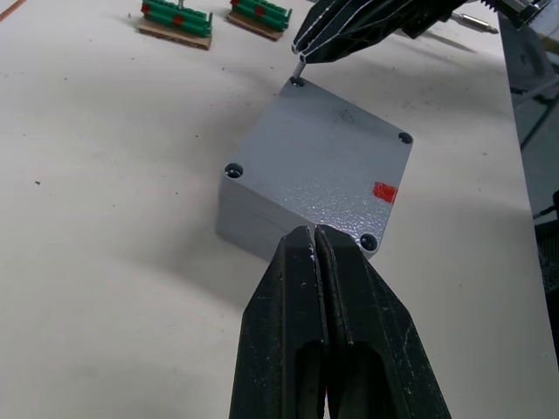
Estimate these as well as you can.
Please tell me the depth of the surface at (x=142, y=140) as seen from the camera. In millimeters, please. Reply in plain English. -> From the lens, the surface at (x=142, y=140) is about 204 mm away.
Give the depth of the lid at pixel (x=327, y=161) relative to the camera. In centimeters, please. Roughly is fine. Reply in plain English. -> The estimated depth of the lid at pixel (x=327, y=161) from the camera is 15 cm.
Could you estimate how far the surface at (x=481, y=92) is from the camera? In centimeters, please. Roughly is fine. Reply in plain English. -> The surface at (x=481, y=92) lies at roughly 31 cm from the camera.
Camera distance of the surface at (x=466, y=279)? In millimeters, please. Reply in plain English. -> The estimated depth of the surface at (x=466, y=279) from the camera is 205 mm.
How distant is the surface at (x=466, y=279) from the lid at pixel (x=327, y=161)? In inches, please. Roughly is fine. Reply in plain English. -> The 3D distance between the lid at pixel (x=327, y=161) and the surface at (x=466, y=279) comes to 5 in.
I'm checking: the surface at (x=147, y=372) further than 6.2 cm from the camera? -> Yes
